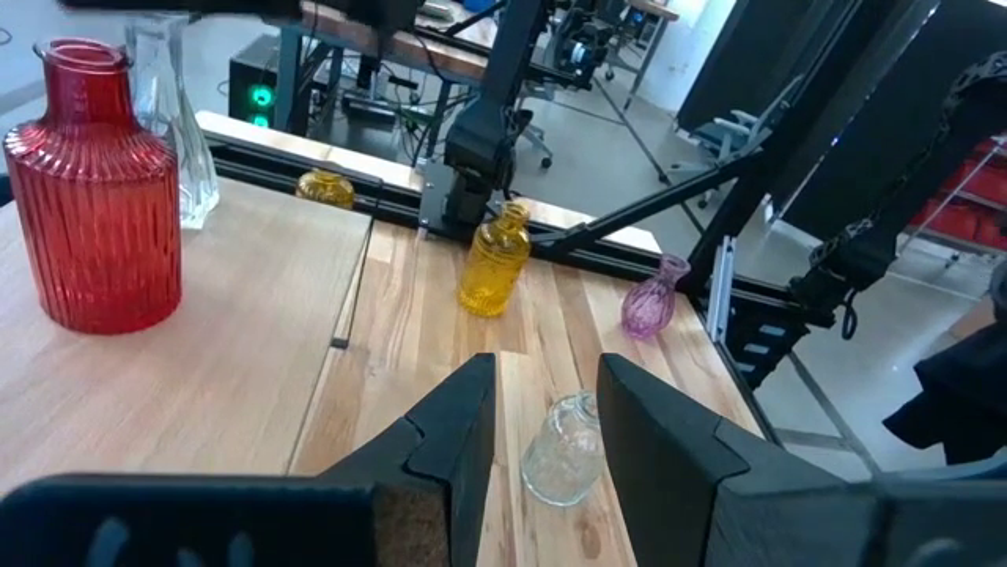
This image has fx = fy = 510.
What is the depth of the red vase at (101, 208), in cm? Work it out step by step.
Actual size ~ 13.0 cm
Edge pixels: (59, 40), (133, 331)
Size in the image = sqrt((133 - 59)**2 + (331 - 40)**2) = 300 px
Depth = focal length * actual size / size in the image = 510 * 13.0 / 300 = 22.1 cm
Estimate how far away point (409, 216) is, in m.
0.688
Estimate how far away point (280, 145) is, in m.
0.756
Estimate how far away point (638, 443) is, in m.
0.082
